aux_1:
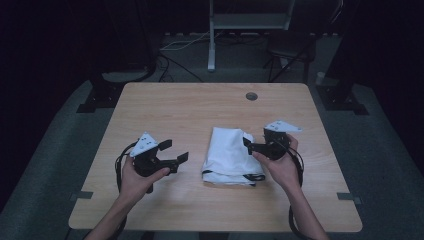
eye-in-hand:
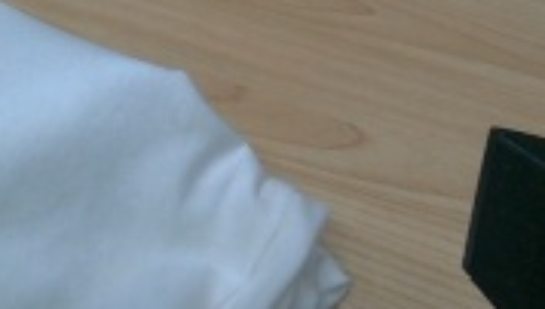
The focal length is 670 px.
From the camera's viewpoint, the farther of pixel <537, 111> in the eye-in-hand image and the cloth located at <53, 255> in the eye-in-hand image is pixel <537, 111> in the eye-in-hand image.
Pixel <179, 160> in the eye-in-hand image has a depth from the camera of 17 centimetres.
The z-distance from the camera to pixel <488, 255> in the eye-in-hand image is 10 centimetres.
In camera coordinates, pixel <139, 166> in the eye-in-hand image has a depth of 17 centimetres.
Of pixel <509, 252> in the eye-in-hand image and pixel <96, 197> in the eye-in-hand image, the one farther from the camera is pixel <96, 197> in the eye-in-hand image.
